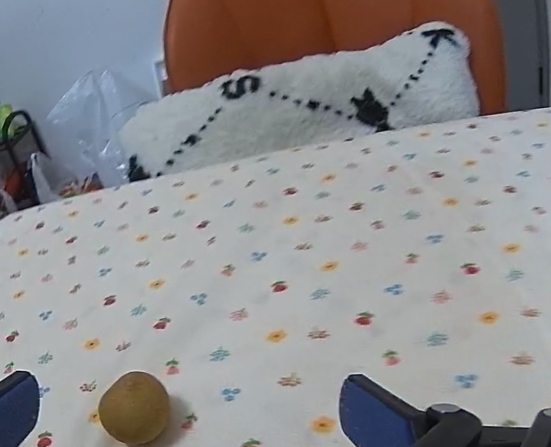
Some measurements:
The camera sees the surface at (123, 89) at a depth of 60.3 in.
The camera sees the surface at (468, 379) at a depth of 6.9 in.
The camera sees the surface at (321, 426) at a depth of 6.8 in.
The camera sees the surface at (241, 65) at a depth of 27.2 in.
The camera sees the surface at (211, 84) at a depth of 24.9 in.
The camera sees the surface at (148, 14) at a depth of 62.0 in.
